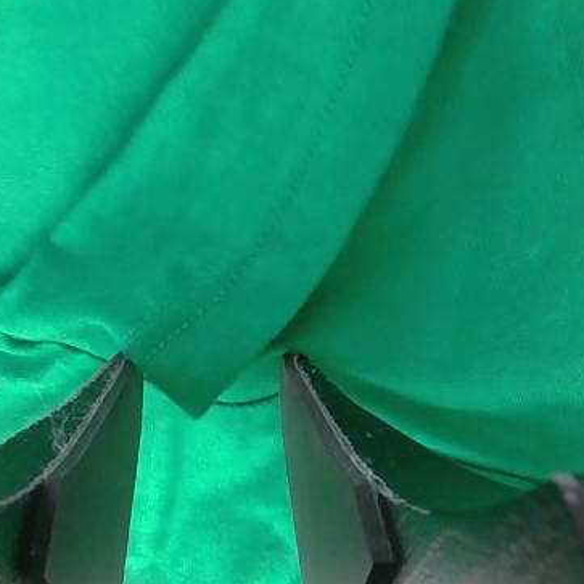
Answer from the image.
The side offset from the fingertips to the green cloth at x=404, y=139 works out to 42 mm to the right.
Only counting the approach direction, the green cloth at x=404, y=139 is forward of the fingertip plane by 27 mm.
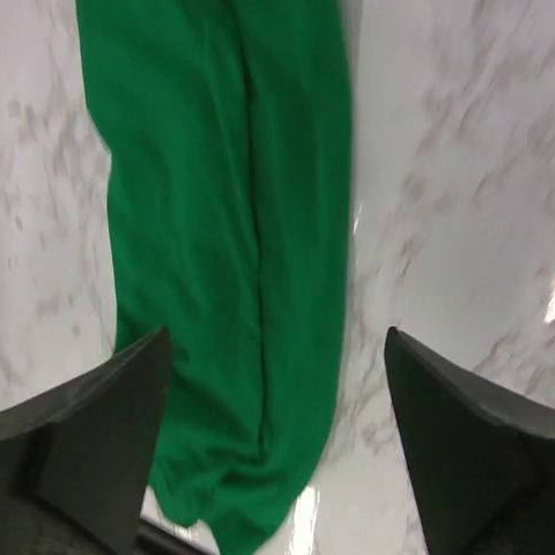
The side offset from the fingertips to the green cloth at x=219, y=98 works out to 34 mm to the left.
Only counting the approach direction, the green cloth at x=219, y=98 is forward of the fingertip plane by 169 mm.
